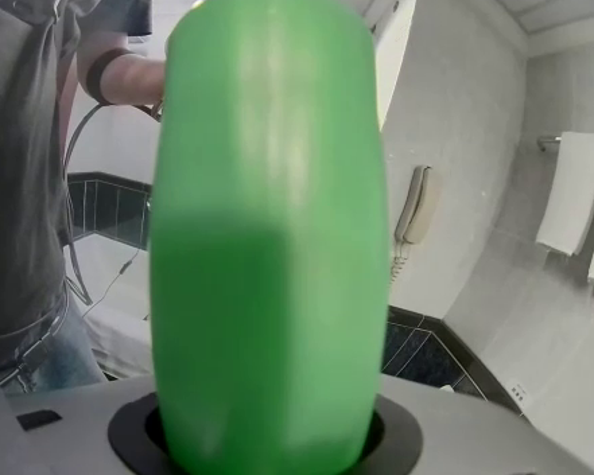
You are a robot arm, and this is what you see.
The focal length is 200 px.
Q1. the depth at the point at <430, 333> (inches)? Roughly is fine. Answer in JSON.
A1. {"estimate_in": 29}

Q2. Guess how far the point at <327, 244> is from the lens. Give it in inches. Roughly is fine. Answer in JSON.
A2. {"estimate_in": 2}

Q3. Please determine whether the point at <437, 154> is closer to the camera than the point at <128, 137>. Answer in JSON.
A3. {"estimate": true}

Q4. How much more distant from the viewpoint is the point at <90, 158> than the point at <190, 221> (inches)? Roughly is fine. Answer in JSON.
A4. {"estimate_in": 37}

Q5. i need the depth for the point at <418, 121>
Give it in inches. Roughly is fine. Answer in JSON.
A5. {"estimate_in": 20}

